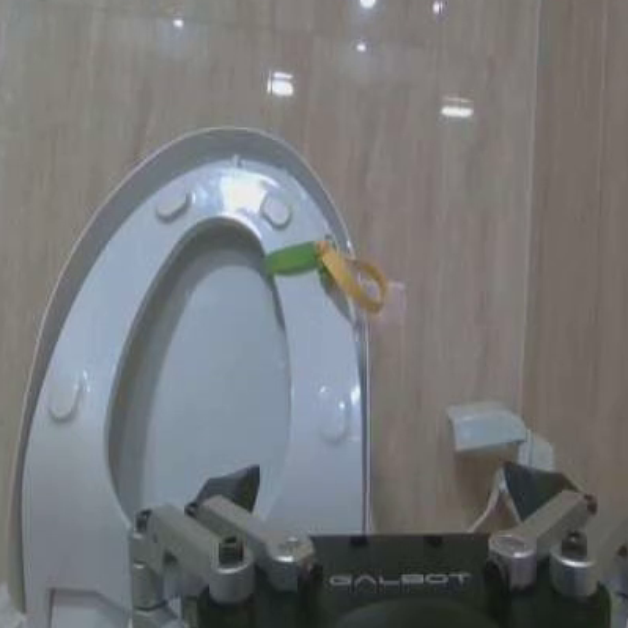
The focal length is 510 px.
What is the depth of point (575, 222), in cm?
75.3
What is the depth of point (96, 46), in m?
0.924
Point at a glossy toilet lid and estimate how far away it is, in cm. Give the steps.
Location: (188, 367)
Endpoints: (30, 380), (365, 380)
Size in the image = 365 − 30 = 335 px
Actual size ≈ 39.2 cm
Depth = focal length × actual size ÷ size in the image = 510 × 39.2 ÷ 335 = 59.7 cm
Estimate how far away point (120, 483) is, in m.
0.581
